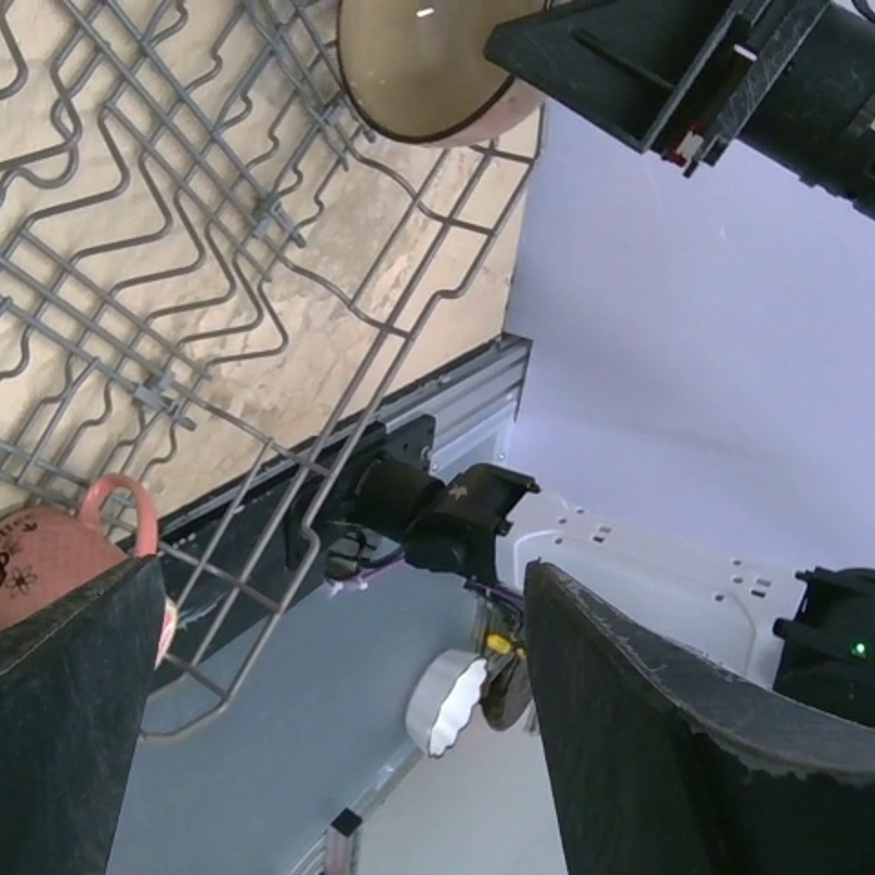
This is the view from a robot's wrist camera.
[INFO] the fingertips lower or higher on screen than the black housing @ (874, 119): Lower.
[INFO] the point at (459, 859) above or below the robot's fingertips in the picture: Below.
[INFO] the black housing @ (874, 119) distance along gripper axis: 20.1 cm.
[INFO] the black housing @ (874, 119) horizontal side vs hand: Right.
